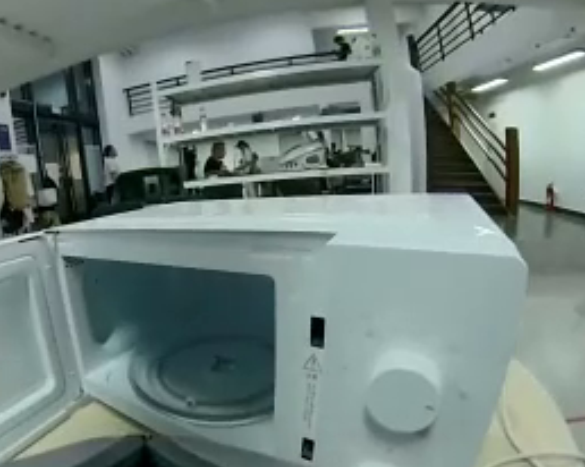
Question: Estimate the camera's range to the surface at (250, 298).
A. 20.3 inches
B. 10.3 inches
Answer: A

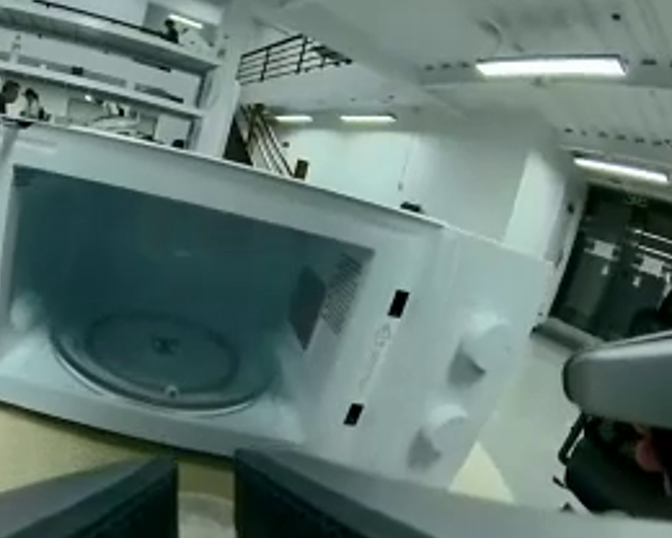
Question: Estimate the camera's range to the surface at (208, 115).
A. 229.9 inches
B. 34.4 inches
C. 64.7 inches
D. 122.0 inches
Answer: D

